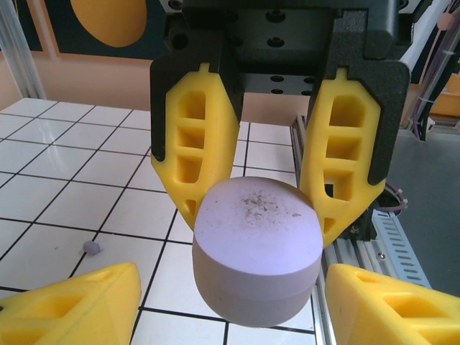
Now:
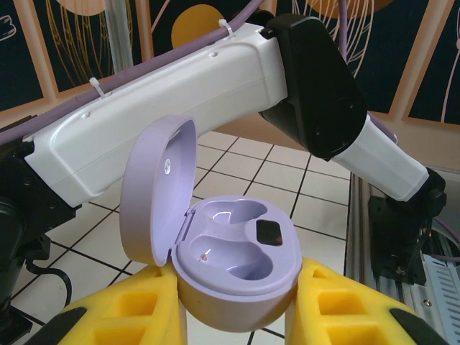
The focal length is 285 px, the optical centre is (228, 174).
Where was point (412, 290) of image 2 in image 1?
[367, 245]
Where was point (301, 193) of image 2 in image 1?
[248, 168]
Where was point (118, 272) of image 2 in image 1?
hidden
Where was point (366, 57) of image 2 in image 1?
hidden
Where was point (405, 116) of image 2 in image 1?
hidden
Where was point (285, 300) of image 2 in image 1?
on the gripper
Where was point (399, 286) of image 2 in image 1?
[354, 244]
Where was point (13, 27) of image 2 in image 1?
out of view
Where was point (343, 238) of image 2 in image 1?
hidden
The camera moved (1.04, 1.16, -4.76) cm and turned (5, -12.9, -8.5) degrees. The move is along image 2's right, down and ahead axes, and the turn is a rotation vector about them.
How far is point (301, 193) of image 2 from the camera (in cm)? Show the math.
Same point in image 1: (248, 168)
Lens distortion: small
With the camera's turn undone = (248, 168) rotated by (-5, 12.9, 8.5) degrees = (313, 201)
Shift in x = 313 − 301 = 12 px
Pixels from centre = 313 − 228 = 85 px
Depth = (focal length × move right − pixels from centre × move ahead) ÷ shift = (285 × 1.04 − 85 × (-4.76)) ÷ 12 = (296.4 − (-404.6)) ÷ 12 = 701 ÷ 12 = 58.4 cm
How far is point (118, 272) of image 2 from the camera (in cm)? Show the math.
Same point in image 1: hidden, so can't triangulate
Depth ≈ 40.4 cm
